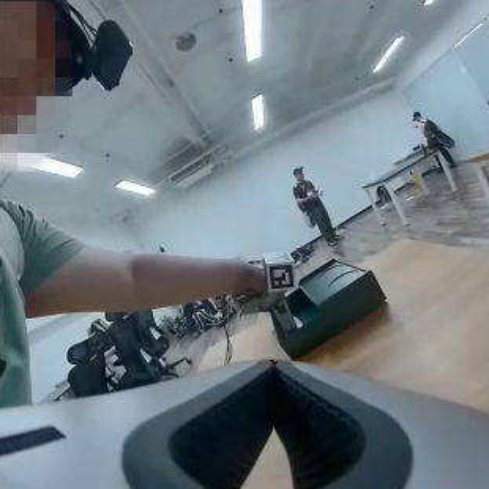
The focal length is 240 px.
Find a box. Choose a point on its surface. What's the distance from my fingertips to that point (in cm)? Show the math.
Where the fingertips would meet: pixel (263, 360), depth ≈ 10.7 cm
Box: pixel (328, 305), depth ≈ 49.2 cm
Ahead = object depth - fingertip depth = 49.2 - 10.7 = 38.5 cm
Right of the fingertips ≈ 11.5 cm
Down from the fingertips ≈ 6.7 cm
Total distance = √(ahead² + right² + down²) = √(38.5² + 11.5² + 6.7²) = 40.7 cm
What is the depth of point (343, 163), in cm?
533.8
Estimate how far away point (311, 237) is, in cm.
548.6
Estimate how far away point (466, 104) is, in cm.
375.7
